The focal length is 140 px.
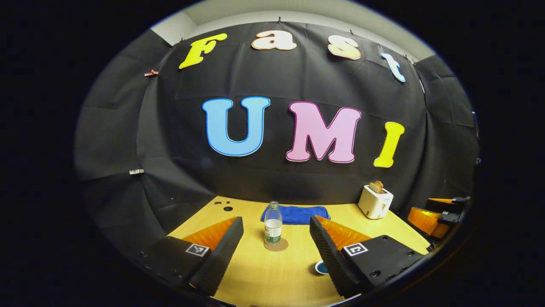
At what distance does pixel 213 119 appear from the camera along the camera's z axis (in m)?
0.610

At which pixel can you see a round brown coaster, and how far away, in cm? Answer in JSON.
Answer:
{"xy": [281, 246], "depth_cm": 42.3}

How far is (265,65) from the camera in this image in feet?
1.732

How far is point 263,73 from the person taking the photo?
54.2 cm

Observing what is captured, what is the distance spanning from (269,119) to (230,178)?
0.404 m

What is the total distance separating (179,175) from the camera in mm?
720

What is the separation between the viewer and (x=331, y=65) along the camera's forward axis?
0.501m

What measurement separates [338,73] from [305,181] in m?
0.673

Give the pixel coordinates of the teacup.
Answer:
[319, 268]

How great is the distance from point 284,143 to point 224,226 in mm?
546

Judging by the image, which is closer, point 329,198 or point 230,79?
point 230,79

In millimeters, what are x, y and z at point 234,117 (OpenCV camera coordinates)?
(-182, -208, 609)

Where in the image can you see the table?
(272, 277)

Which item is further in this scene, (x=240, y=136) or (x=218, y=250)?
(x=240, y=136)

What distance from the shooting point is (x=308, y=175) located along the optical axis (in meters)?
0.675

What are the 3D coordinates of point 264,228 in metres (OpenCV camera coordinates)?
(-0.040, 0.375, 0.540)

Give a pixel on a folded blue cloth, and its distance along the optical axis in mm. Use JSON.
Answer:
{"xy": [296, 214], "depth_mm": 630}

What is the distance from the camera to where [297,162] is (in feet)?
2.155

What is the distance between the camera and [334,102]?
1.837ft

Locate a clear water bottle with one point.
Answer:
(273, 224)

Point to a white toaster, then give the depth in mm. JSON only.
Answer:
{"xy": [374, 201], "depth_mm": 532}

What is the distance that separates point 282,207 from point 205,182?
0.478m

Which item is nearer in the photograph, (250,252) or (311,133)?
(250,252)
